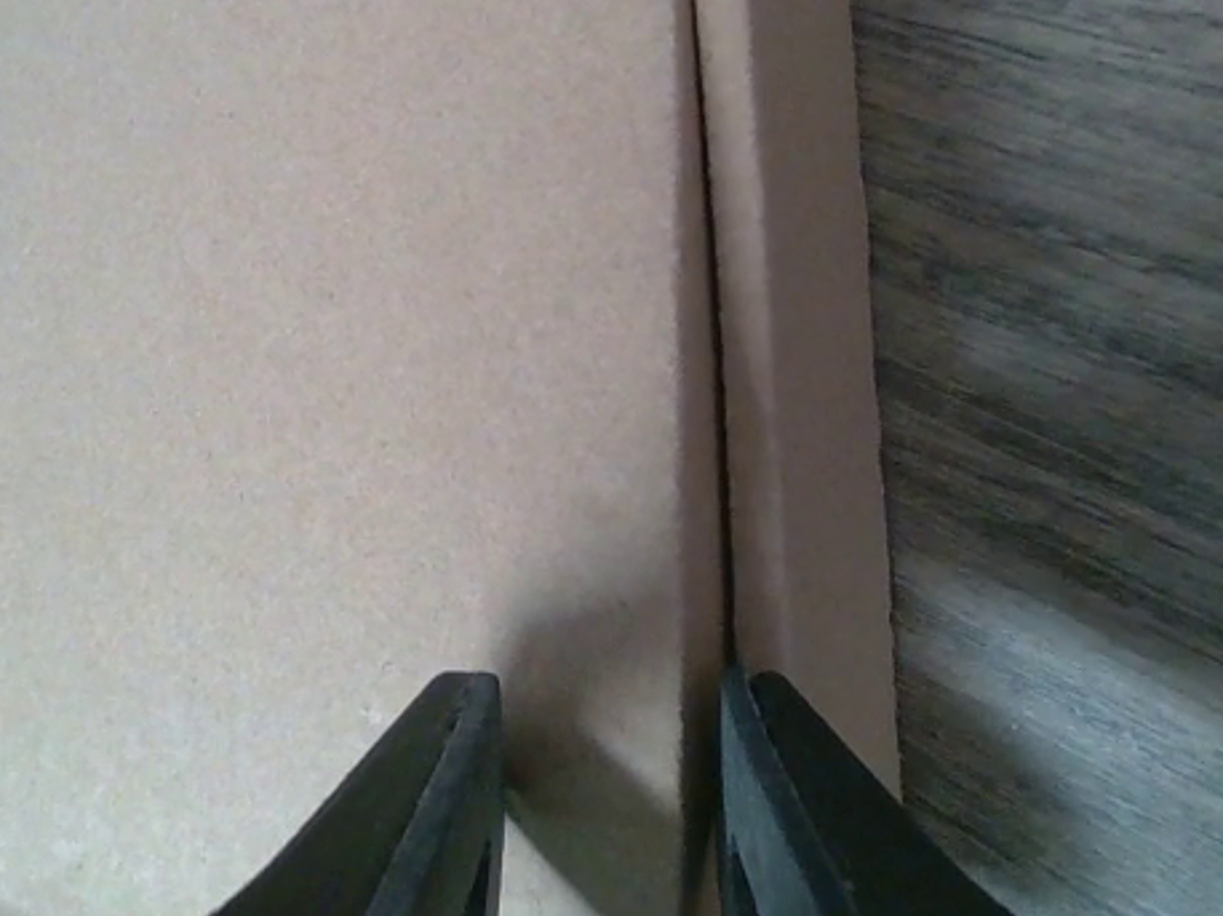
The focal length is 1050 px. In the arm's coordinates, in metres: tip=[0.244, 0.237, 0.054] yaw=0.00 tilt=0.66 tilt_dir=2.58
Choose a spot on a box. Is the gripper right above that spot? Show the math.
Box: at (319, 295)
Going straight down, the gripper lands at: (607, 731)
Error right in the image ≈ -0.036 m
Error up in the image ≈ 0.039 m
Image right, in the arm's axes = (cos(yaw), sin(yaw)) = (cos(0.00), sin(0.00)) = (1.000, 0.000)
Image up, in the arm's axes = (-sin(yaw), cos(yaw)) = (0.000, 1.000)
Move = error right × image right + error up × image up = -0.036 × (1.000, 0.000) + 0.039 × (0.000, 1.000) = (-0.036, 0.039) m
Target = tip + move = (0.244, 0.237) + (-0.036, 0.039) = (0.208, 0.276) m
Distance to move = √((-0.036)² + 0.039²) = 0.053 m
Lined up (within 0.02 m)? 0.053 ≥ 0.02, so no
